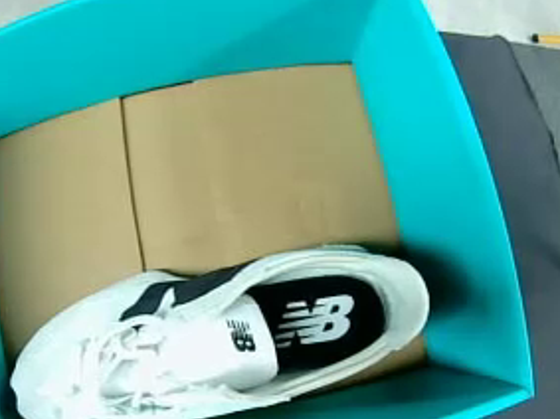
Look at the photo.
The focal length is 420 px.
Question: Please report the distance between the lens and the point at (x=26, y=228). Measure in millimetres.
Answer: Looks like 315 mm.

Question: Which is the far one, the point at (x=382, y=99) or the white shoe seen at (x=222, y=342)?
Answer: Looks like the point at (x=382, y=99).

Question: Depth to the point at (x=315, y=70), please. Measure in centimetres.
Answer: Close to 37.0 cm.

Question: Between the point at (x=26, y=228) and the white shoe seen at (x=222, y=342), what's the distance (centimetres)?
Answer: 21.7 cm or so.

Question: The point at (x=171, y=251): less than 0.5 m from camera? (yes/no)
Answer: Yes.

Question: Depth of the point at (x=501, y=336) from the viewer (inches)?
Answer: Looks like 8.3 in.

